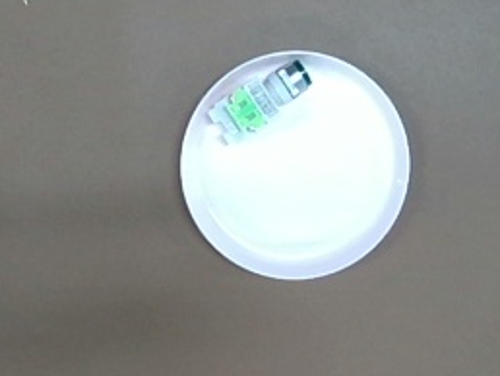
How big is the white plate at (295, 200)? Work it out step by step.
Real size ≈ 18.4 cm
Edges: (215, 246), (375, 85)
Apparent size = √((375 − 215)² + (246 − 85)²) = 227 px
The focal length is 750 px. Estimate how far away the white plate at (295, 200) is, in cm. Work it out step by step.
Depth = focal length × real size / apparent size = 750 × 18.4 / 227 = 60.8 cm
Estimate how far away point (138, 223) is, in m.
0.630
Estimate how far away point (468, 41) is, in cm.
61.0
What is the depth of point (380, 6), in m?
0.608
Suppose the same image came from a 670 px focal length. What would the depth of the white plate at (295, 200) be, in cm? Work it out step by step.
Depth = focal length × real size / apparent size = 670 × 18.4 / 227 = 54.3 cm
